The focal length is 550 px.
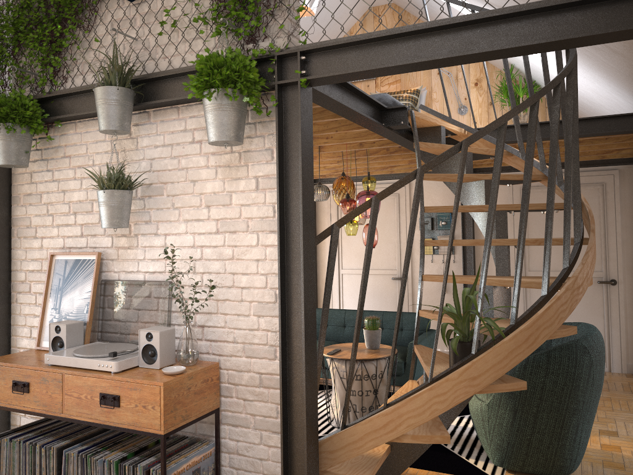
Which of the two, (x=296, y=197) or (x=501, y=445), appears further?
(x=501, y=445)

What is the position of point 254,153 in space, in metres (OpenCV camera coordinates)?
(-0.32, -0.31, 2.82)

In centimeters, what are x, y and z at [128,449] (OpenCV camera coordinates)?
(-94, 117, 273)

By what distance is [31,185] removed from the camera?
3544mm

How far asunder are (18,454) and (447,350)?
5.32m

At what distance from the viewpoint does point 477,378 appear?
2.58m

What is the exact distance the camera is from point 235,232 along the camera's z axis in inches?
113

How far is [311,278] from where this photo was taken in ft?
8.71

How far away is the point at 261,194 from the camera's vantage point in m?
2.80

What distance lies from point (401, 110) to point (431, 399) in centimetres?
204

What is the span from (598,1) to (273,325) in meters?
2.00

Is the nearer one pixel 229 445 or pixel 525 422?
pixel 229 445

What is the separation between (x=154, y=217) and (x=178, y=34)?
1034mm

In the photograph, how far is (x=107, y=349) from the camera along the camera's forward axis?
289cm

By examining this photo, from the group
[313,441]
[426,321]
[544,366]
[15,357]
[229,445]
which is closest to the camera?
[313,441]

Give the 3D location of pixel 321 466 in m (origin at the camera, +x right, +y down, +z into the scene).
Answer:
(0.03, 1.26, 2.75)

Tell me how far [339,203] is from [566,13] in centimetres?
305

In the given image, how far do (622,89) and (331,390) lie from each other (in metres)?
3.85

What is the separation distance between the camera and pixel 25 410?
2840 millimetres

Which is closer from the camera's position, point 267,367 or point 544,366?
point 267,367

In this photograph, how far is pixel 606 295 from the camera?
628cm

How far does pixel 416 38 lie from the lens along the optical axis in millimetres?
2429

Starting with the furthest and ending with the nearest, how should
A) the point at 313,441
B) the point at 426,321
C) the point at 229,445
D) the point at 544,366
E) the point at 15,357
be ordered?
1. the point at 426,321
2. the point at 544,366
3. the point at 15,357
4. the point at 229,445
5. the point at 313,441
